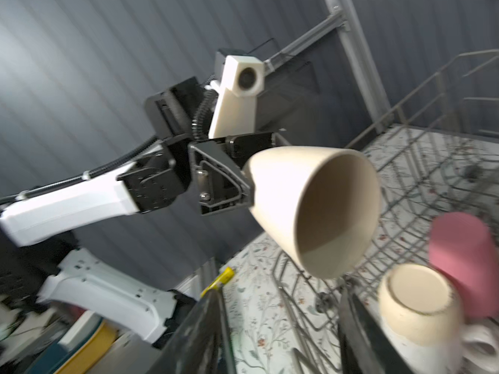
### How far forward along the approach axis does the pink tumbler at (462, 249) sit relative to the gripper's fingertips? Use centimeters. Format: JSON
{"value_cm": 14.5}

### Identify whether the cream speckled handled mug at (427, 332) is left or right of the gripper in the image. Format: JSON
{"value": "right"}

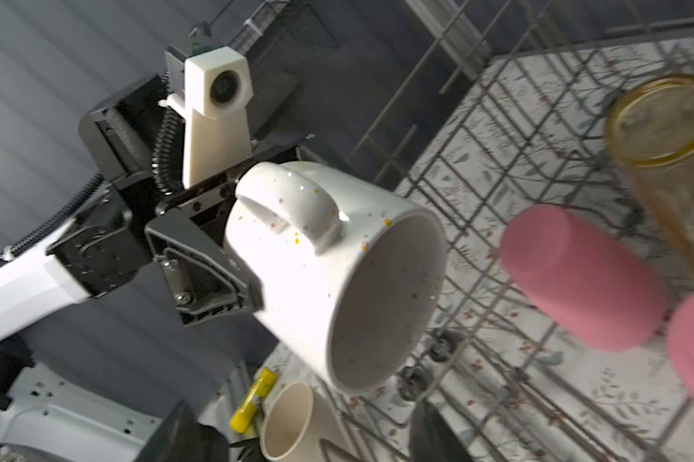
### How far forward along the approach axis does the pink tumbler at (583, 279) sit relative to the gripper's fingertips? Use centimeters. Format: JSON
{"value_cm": 18.4}

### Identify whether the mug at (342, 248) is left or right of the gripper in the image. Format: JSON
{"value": "right"}

